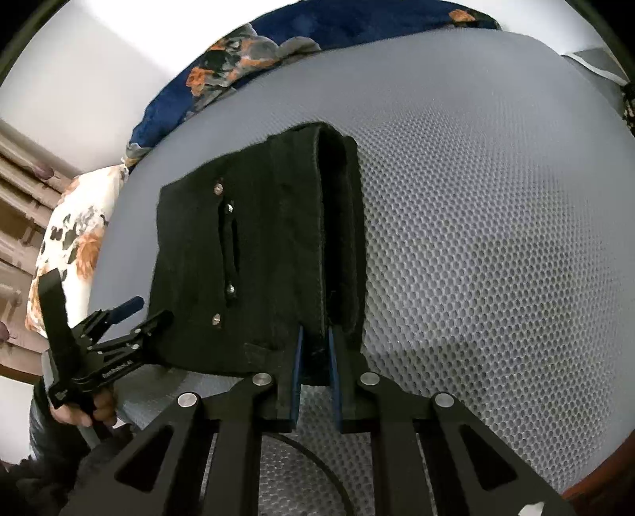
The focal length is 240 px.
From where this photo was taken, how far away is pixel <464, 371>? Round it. about 12 cm
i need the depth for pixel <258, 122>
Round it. about 30 cm
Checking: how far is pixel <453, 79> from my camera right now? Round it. about 19 cm
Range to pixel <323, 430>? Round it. about 14 cm
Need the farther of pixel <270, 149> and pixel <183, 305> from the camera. pixel <183, 305>
